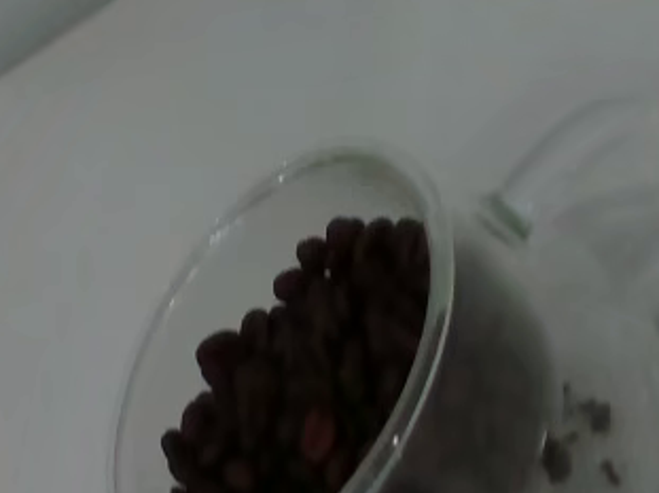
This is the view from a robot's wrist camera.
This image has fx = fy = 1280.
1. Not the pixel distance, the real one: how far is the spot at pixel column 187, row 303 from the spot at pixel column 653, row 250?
Just about 9.3 cm.
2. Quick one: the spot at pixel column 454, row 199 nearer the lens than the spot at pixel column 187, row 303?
No.
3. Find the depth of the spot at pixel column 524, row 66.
Somewhere near 31.5 cm.
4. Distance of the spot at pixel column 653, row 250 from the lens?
I'd estimate 26.0 cm.
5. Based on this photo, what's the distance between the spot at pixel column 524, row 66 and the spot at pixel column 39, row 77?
roughly 29.5 cm
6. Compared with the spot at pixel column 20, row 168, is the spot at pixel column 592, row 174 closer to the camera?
Yes.
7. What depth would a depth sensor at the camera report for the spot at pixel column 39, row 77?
Somewhere near 55.3 cm.
